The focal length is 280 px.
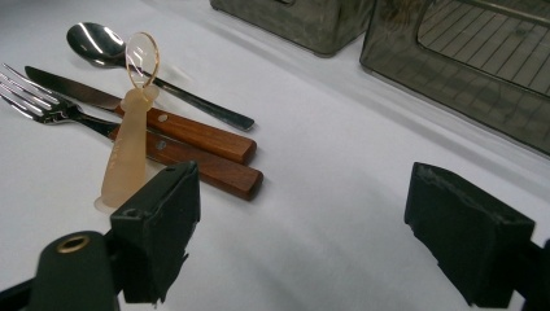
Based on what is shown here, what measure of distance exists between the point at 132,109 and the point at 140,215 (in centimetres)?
12.2

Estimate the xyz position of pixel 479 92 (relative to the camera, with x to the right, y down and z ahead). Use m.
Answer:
(0.118, -0.036, 0.161)

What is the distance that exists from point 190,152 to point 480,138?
0.169 m

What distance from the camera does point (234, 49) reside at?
0.763 ft

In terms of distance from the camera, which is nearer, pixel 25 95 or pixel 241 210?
pixel 241 210

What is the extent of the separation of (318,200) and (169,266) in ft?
0.290

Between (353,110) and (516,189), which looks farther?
(353,110)

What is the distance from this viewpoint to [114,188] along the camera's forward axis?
12.8cm

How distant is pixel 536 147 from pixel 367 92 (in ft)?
0.323

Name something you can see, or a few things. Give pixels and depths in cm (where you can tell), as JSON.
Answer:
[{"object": "wooden-handled fork", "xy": [184, 158]}, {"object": "spoon", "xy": [103, 43], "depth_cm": 22.1}, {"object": "wooden-handled knife", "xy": [156, 119], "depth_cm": 17.1}]

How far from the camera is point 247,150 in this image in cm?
15.3

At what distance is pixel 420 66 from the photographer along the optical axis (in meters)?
0.175

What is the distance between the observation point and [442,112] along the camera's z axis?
0.181 m

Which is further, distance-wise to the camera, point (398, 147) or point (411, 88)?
point (411, 88)

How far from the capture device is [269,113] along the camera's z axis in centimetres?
18.4

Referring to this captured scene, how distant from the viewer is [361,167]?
0.156m

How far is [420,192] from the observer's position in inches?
3.45

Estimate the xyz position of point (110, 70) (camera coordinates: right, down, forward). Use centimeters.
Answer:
(-13.0, -6.7, 22.1)
